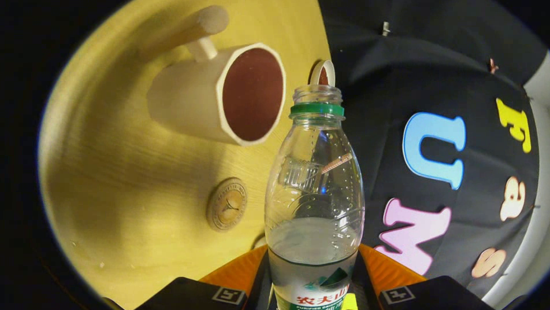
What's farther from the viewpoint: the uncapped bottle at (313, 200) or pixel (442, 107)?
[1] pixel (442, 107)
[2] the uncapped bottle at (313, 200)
[1] pixel (442, 107)
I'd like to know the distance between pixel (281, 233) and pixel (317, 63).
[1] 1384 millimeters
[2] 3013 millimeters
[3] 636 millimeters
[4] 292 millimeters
[3] 636 millimeters
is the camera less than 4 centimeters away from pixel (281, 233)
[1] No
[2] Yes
[1] No
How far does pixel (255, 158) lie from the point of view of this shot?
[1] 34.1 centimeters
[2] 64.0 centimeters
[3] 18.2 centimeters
[1] 34.1 centimeters
